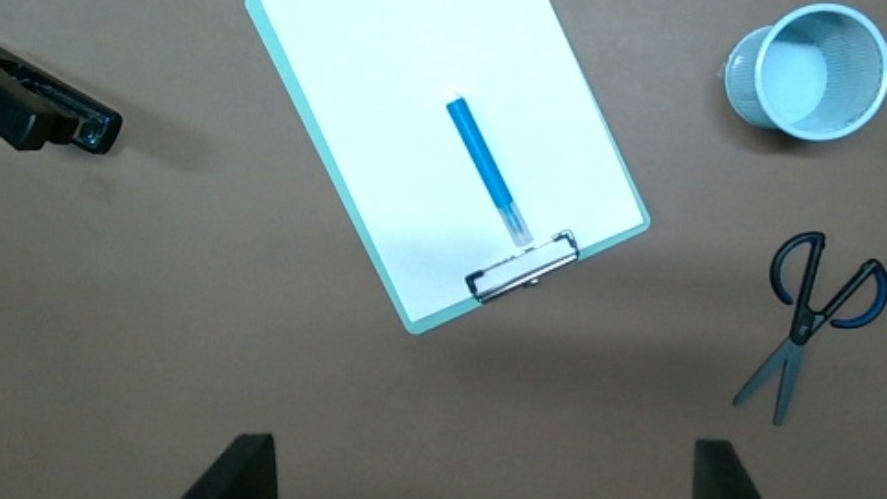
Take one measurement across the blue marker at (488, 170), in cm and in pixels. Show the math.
Physical size ≈ 12.8 cm
Endpoints: (454, 101), (526, 244)
Size in pixels = sqrt((526 - 454)^2 + (244 - 101)^2) = 160 px
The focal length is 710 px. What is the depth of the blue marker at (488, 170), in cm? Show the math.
Depth = focal length * physical size / size in pixels = 710 * 12.8 / 160 = 56.8 cm
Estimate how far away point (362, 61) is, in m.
0.573
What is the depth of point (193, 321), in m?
0.600
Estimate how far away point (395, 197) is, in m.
0.582
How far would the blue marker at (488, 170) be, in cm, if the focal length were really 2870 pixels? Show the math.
Depth = focal length * physical size / size in pixels = 2870 * 12.8 / 160 = 229.6 cm
